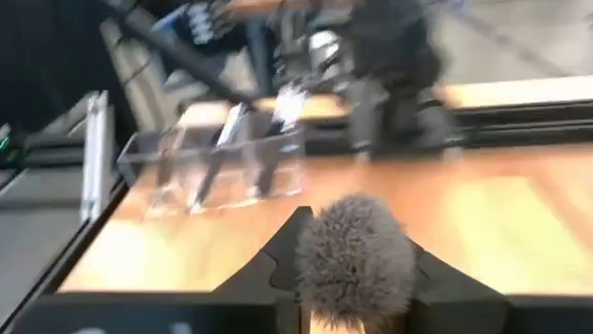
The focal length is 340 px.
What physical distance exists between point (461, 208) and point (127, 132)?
0.409m

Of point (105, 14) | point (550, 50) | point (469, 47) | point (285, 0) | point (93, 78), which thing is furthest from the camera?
point (469, 47)

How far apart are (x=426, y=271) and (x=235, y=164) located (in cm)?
31.8

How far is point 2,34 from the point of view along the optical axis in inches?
16.49

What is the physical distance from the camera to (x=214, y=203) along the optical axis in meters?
0.395

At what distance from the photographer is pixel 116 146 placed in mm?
437

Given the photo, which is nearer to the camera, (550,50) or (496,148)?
(496,148)

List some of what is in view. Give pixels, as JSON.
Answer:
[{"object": "see-through container", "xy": [221, 164]}]

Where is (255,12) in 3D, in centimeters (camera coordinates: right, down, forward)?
(-19.5, -72.9, 160.1)

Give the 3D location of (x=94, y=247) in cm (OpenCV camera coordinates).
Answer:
(-21.1, 8.4, 35.0)

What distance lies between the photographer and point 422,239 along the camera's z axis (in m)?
0.322

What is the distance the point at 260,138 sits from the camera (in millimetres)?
362

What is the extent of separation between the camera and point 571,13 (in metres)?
3.390

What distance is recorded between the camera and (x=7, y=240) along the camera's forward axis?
0.365 m

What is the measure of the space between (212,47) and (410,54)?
1.563 meters

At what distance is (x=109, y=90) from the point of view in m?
0.416

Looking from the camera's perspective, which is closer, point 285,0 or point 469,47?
point 285,0

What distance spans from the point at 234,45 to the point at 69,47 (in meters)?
1.459
